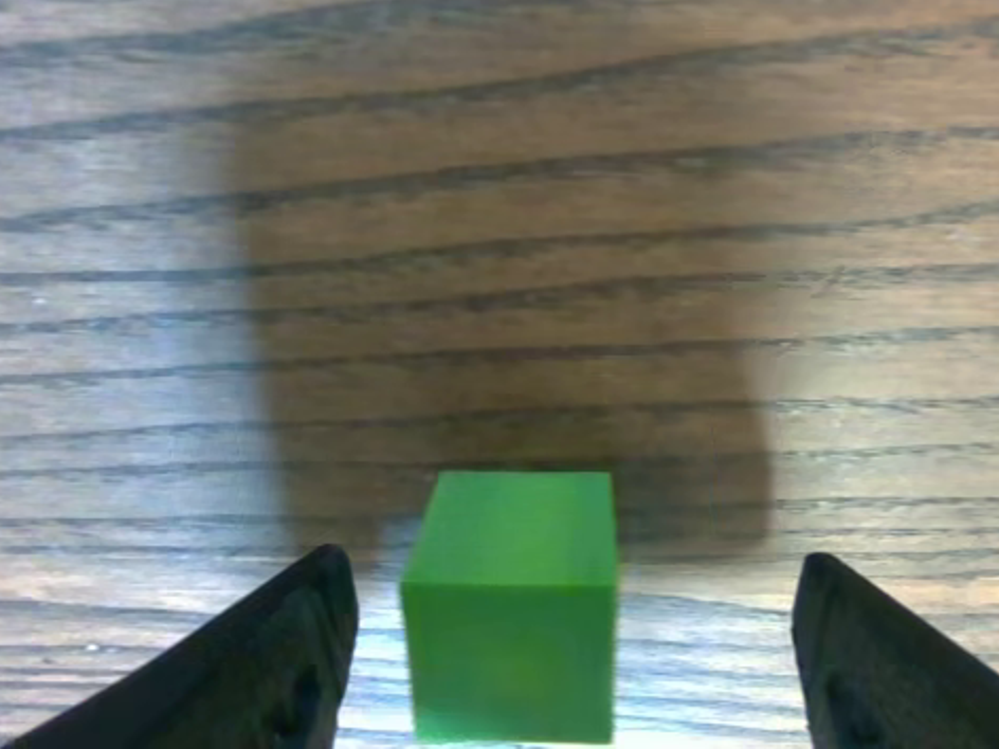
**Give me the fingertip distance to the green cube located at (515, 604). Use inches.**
0.7 inches

